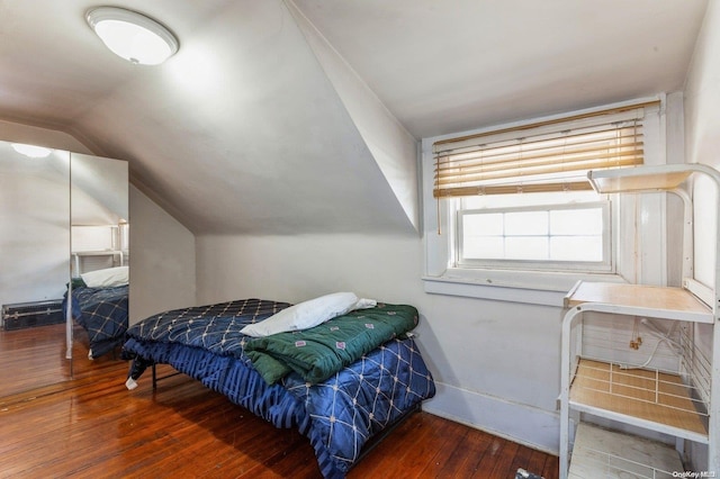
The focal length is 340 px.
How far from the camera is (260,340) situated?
1666mm

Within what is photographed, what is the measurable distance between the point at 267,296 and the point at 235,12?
2.43 meters

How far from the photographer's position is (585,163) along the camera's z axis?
1.71 metres

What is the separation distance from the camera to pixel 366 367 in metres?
1.66

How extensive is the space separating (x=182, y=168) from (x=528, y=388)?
9.63 feet

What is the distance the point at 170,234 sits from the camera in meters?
3.87

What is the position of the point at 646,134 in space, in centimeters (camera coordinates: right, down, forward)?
(130, -48, 155)

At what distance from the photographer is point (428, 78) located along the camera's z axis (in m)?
1.65

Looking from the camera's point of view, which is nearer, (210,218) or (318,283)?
(318,283)

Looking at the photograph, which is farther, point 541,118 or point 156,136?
point 156,136

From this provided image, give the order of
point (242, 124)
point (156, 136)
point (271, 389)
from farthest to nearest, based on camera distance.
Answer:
point (156, 136), point (242, 124), point (271, 389)

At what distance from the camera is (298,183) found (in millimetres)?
2371

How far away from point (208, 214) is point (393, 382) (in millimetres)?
2559

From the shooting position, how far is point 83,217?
9.66ft

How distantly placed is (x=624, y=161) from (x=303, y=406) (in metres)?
1.86

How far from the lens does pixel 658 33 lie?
1247 millimetres

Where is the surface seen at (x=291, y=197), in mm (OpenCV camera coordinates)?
(-511, -316, 2551)

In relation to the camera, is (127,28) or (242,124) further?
(242,124)

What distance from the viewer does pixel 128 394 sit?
2518 mm

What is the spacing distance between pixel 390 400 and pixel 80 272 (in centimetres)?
291

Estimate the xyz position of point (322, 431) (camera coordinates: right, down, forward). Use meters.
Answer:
(-0.15, 0.78, 1.38)

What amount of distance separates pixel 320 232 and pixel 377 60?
59.4 inches

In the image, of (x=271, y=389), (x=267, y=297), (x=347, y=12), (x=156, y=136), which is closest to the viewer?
(x=347, y=12)
